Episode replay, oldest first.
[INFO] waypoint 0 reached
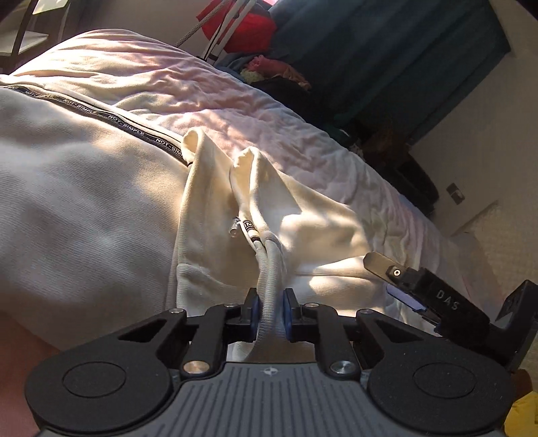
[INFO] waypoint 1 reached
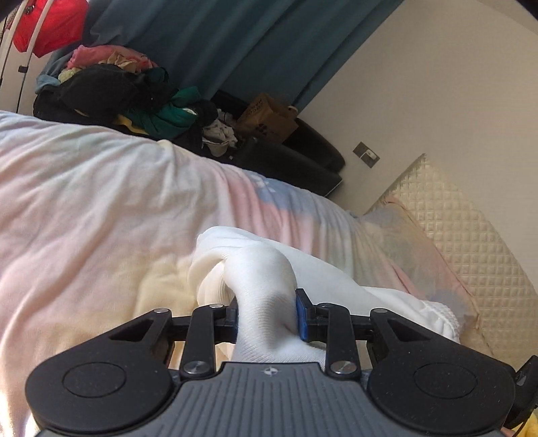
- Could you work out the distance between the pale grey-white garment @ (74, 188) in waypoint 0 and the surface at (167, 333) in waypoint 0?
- 134 millimetres
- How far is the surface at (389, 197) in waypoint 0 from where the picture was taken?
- 763 millimetres
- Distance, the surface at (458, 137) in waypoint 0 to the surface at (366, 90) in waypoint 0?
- 855 millimetres
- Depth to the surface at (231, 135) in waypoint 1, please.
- 1172 millimetres
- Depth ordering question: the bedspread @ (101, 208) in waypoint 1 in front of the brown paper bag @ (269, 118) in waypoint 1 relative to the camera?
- yes
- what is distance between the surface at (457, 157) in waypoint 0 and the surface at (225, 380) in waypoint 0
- 2116 millimetres
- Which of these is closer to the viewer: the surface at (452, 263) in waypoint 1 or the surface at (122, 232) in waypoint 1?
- the surface at (122, 232) in waypoint 1
